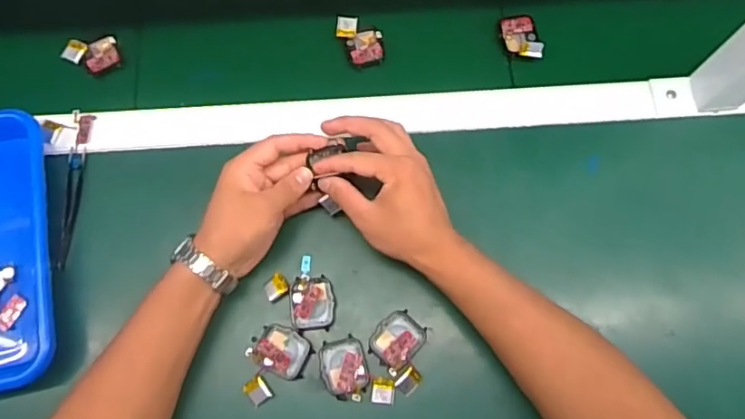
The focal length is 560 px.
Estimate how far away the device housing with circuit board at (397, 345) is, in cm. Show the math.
Edge pixels: (418, 323), (381, 364)
Physical span ≈ 4.8 cm
Span in pixels = √((418 − 381)² + (364 − 323)²) = 55 px
Depth = focal length × physical span / span in pixels = 560 × 4.8 / 55 = 48.9 cm
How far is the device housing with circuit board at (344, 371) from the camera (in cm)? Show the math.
Edge pixels: (333, 341), (350, 398)
Physical span ≈ 5.1 cm
Span in pixels = √((350 − 333)² + (398 − 341)²) = 59 px
Depth = focal length × physical span / span in pixels = 560 × 5.1 / 59 = 48.4 cm
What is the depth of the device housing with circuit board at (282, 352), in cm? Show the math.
Edge pixels: (252, 337), (305, 364)
Physical span ≈ 5.1 cm
Span in pixels = √((305 − 252)² + (364 − 337)²) = 59 px
Depth = focal length × physical span / span in pixels = 560 × 5.1 / 59 = 48.4 cm
